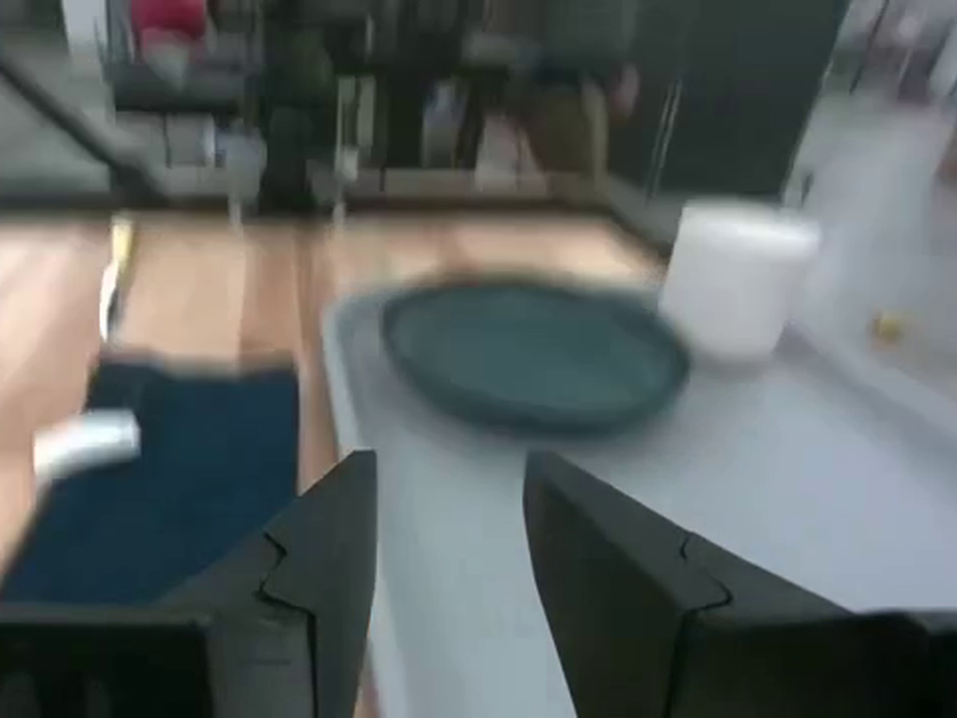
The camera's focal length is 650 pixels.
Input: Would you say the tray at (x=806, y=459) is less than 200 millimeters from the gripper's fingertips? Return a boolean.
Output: False
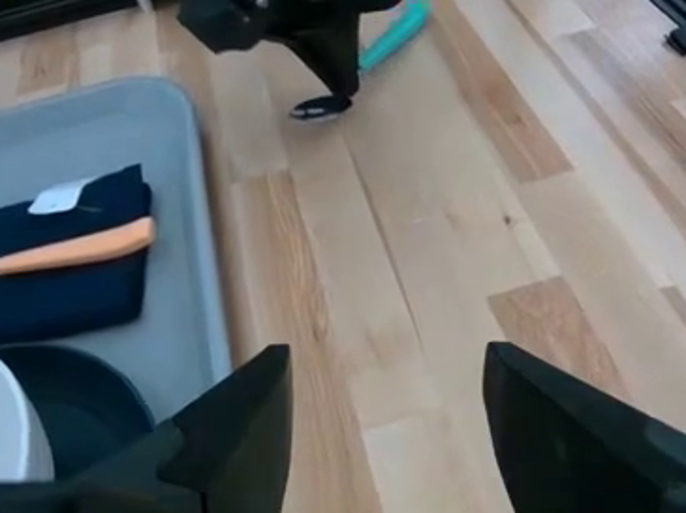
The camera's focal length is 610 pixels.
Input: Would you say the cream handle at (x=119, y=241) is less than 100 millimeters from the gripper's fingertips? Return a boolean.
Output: False
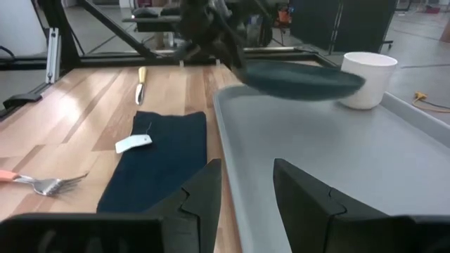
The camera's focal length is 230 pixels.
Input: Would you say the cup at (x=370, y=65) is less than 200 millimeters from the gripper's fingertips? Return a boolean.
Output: False
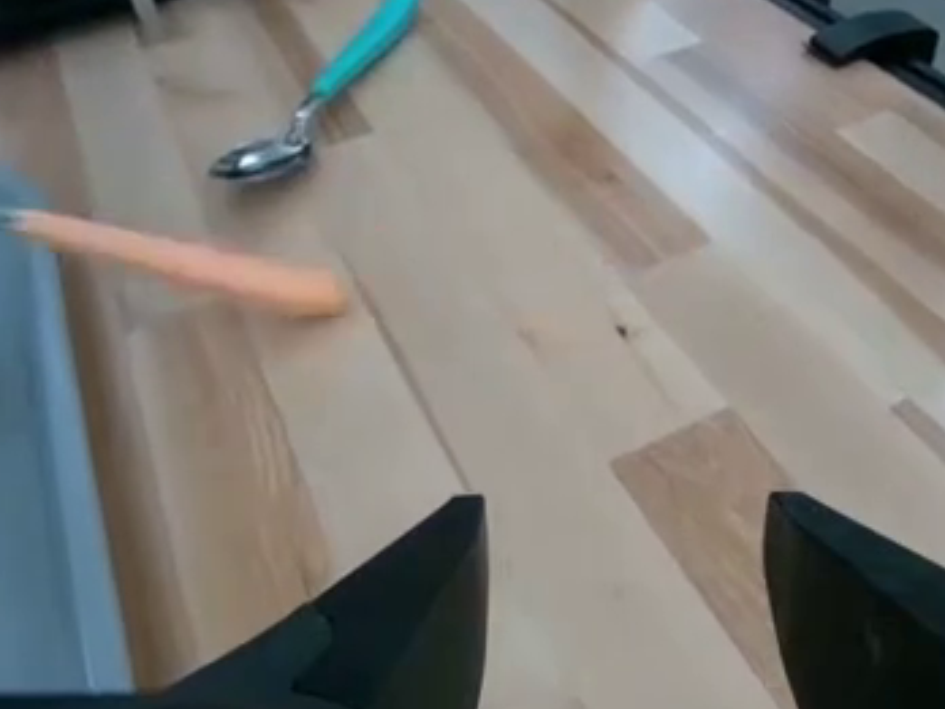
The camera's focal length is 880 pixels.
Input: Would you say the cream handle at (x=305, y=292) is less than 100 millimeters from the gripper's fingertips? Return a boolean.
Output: False
